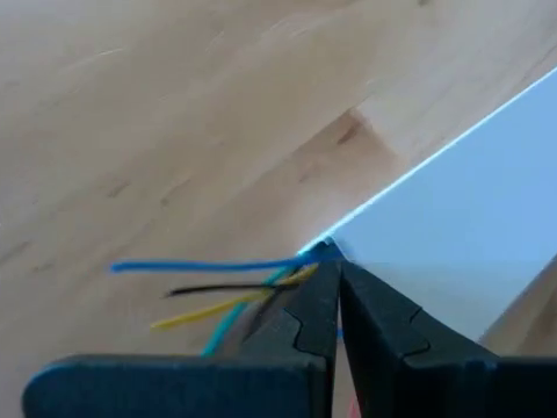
<question>Depth estimate for the point at column 152, row 283, please. Roughly is fine.</question>
<answer>Close to 14 centimeters.</answer>
<question>Quick one: how much further out is the point at column 377, row 84 than the point at column 508, row 339? Roughly is fine.</question>
<answer>3 centimeters behind.</answer>
<question>Report the point-to-point distance between the point at column 395, row 161 and the point at column 377, row 84. Roughly is fine.</question>
<answer>Close to 4 centimeters.</answer>
<question>For the log: distance between the point at column 152, row 283 and the point at column 218, row 73? Roughly is fine.</question>
<answer>Around 9 centimeters.</answer>
<question>What distance separates the point at column 218, row 73 from the camera? Roughly is fine.</question>
<answer>Estimated at 17 centimeters.</answer>
